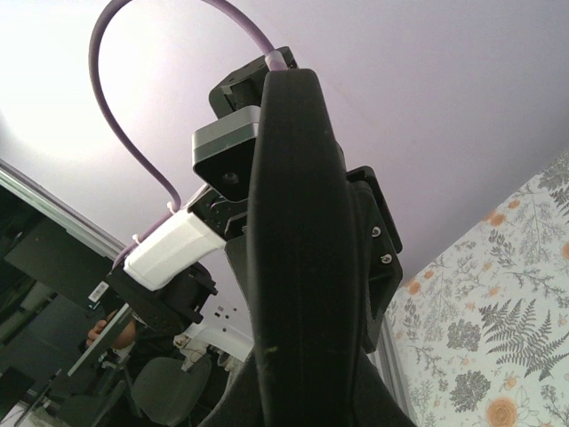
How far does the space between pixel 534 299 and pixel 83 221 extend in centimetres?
87.6

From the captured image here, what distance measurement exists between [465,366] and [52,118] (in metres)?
0.851

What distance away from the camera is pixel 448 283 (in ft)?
2.244

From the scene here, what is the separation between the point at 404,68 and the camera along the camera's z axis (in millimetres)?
677

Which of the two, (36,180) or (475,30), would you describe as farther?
(36,180)

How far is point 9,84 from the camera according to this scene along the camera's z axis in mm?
738

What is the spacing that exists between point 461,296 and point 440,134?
306mm

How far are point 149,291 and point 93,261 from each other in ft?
1.935

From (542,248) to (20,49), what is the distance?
0.948 m

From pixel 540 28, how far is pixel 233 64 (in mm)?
537

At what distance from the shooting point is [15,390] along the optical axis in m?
3.099

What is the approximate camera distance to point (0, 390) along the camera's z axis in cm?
304.8

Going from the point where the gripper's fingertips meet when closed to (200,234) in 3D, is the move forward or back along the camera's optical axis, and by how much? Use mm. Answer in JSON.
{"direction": "forward", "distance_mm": 286}

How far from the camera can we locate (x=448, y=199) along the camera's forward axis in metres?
0.773

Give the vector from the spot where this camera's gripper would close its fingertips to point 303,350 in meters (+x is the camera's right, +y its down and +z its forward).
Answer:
(-0.004, -0.014, -0.038)

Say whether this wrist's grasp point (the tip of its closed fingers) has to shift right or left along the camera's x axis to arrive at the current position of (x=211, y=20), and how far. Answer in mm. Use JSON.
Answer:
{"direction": "left", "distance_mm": 132}

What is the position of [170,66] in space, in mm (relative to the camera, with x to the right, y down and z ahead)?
(-205, -265, 700)

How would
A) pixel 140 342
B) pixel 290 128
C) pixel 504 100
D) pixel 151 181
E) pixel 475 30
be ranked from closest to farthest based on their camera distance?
pixel 290 128 → pixel 475 30 → pixel 504 100 → pixel 151 181 → pixel 140 342

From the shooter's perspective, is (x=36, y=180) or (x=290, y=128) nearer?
(x=290, y=128)

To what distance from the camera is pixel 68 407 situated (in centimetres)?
292.5

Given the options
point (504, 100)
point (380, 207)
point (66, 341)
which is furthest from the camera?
point (66, 341)

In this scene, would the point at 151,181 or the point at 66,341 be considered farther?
the point at 66,341

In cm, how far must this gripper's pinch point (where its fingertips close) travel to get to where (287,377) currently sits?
3.8

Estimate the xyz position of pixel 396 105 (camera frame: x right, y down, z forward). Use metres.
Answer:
(0.211, -0.202, 0.706)

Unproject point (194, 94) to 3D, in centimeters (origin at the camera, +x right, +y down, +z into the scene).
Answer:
(-16.6, -22.0, 71.9)

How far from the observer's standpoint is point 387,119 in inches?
28.24

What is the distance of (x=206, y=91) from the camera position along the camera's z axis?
71.3 cm
